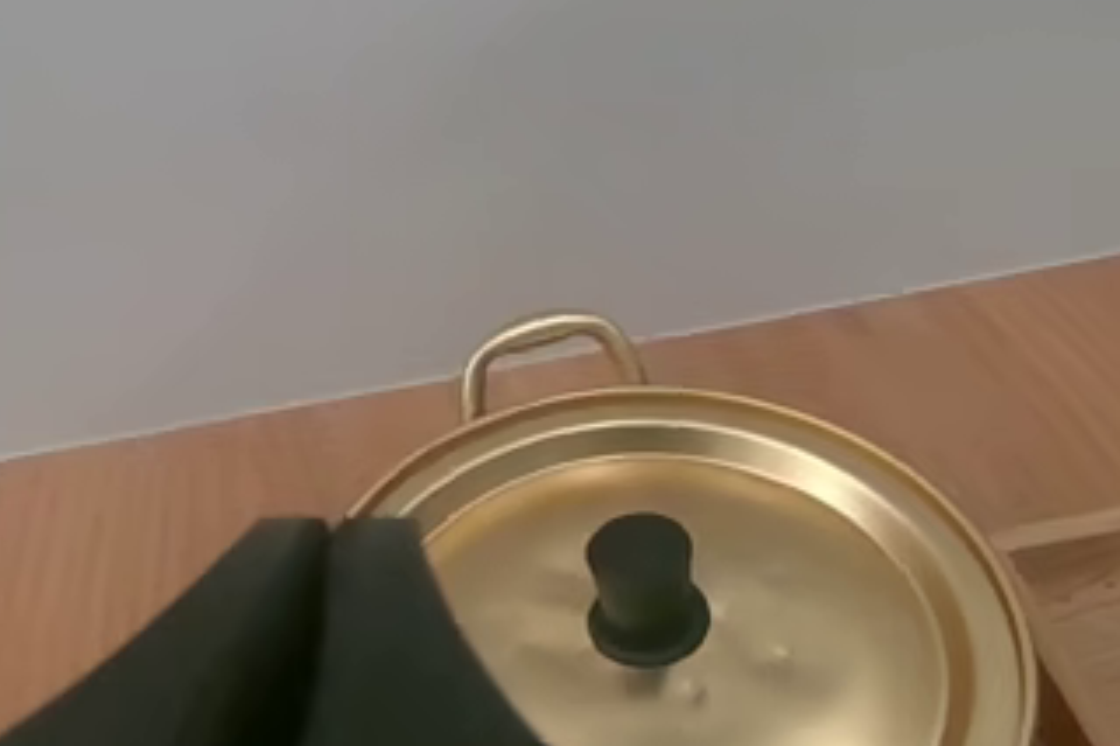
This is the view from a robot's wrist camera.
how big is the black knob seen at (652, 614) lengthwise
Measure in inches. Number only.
1.3
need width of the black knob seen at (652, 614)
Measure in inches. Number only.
0.9
